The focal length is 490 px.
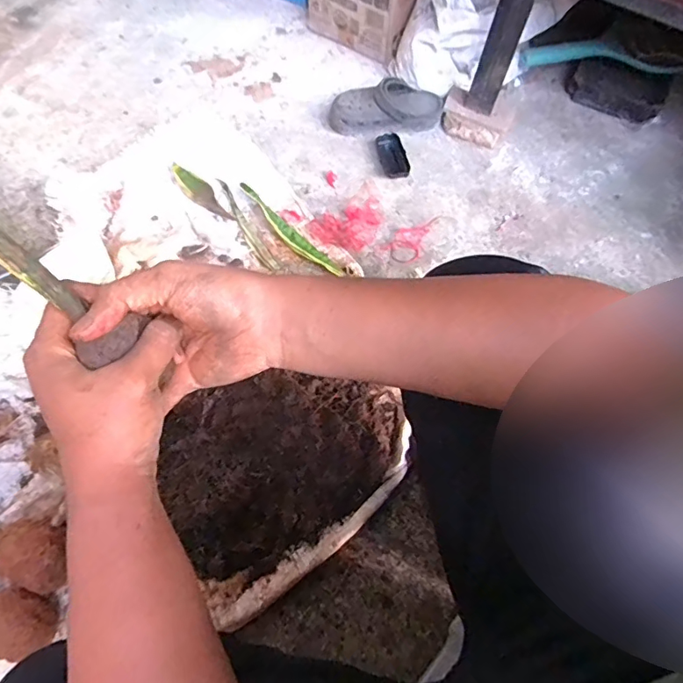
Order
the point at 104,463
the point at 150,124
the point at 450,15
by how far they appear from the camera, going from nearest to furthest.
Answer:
1. the point at 104,463
2. the point at 450,15
3. the point at 150,124

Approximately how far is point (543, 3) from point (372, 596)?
109.4 centimetres

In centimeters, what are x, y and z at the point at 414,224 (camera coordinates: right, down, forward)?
(14.0, -22.3, 94.0)

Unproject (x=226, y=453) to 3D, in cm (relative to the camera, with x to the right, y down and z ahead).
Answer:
(-17.0, 16.5, 72.6)

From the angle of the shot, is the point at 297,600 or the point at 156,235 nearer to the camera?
the point at 297,600

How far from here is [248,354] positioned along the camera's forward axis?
323mm

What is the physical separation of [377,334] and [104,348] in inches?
6.61

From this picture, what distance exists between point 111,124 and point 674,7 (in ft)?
3.343

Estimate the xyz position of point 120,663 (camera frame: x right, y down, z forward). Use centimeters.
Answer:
(-11.6, 16.8, 25.8)

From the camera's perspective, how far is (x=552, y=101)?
106.9 cm

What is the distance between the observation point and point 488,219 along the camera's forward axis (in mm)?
949

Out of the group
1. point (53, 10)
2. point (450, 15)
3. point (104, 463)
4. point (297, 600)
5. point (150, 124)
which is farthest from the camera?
point (53, 10)

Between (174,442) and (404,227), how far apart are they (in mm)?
557

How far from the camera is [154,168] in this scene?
988 mm

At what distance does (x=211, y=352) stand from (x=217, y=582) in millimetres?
482

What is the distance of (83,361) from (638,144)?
113.1 cm

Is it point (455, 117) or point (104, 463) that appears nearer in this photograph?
point (104, 463)

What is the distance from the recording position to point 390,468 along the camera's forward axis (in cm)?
74.2

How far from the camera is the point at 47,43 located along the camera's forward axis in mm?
1133

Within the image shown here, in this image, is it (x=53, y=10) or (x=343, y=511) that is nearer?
(x=343, y=511)

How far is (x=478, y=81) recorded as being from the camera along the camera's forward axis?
96.7 centimetres

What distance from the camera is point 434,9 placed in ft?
3.104

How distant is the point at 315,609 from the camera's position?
2.260ft
